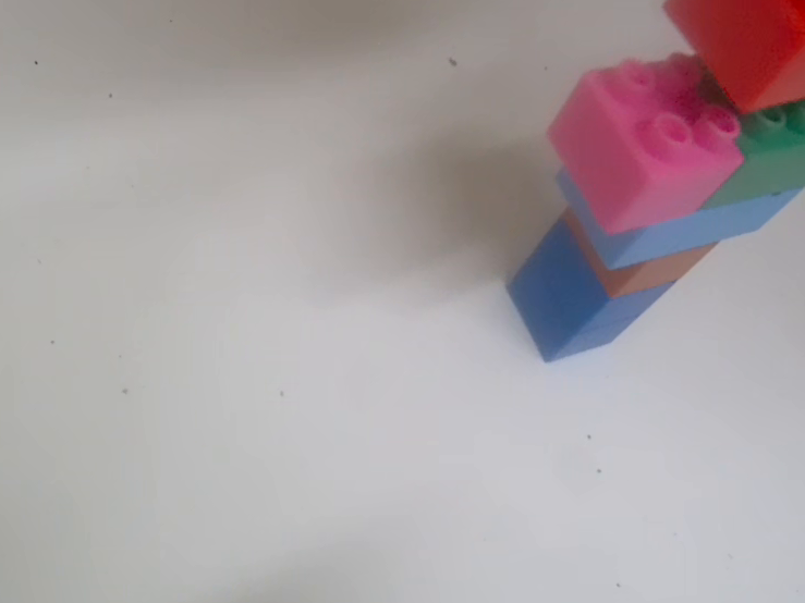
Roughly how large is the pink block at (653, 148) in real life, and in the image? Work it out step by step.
True size ~ 3.9 cm
Edge pixels: (605, 69), (693, 212)
Apparent size = sqrt((693 - 605)**2 + (212 - 69)**2) = 168 px
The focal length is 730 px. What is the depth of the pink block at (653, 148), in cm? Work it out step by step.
Distance = focal length * true size / apparent size = 730 * 3.9 / 168 = 16.9 cm
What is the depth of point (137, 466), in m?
0.20
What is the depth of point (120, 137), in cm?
24.4
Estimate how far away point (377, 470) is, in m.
0.22
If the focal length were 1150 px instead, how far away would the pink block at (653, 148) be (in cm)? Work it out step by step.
Distance = focal length * true size / apparent size = 1150 * 3.9 / 168 = 26.7 cm
